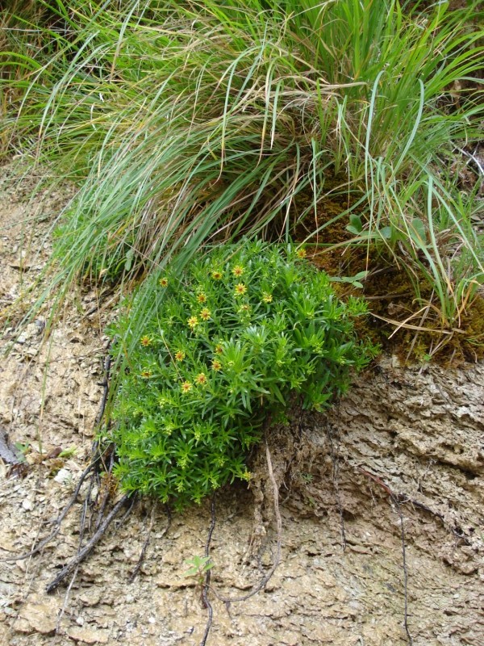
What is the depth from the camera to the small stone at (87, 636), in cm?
66.4
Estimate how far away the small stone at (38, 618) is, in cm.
67.0
